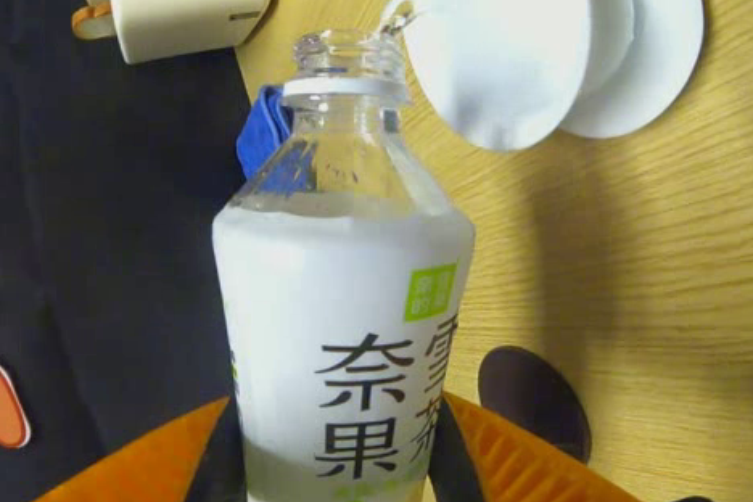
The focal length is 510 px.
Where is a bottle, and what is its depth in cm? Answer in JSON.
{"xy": [338, 230], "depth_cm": 9.6}
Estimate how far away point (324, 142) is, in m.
0.112
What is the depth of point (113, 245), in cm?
54.9
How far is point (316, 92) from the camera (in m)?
0.111
